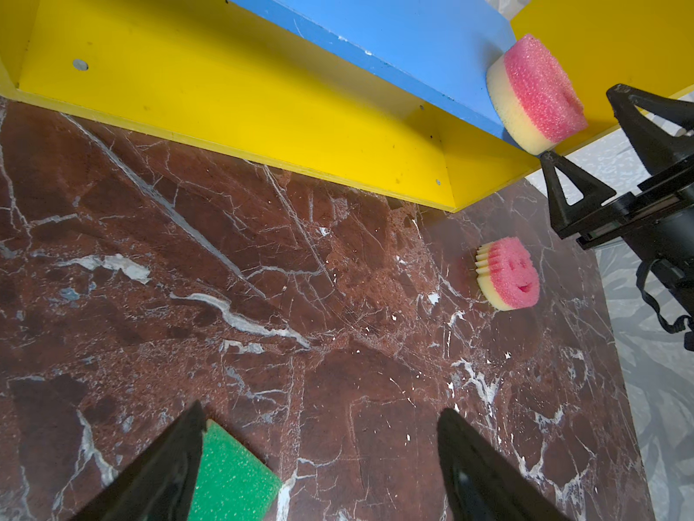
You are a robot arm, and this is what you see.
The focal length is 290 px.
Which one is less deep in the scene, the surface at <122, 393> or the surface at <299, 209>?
The surface at <122, 393> is in front.

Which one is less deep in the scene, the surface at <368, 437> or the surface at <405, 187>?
The surface at <368, 437> is in front.

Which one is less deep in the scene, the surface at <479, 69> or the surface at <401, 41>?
The surface at <401, 41> is in front.

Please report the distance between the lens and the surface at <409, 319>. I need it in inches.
That's 14.1 inches.

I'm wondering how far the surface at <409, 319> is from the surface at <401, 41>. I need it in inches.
My estimate is 10.2 inches.

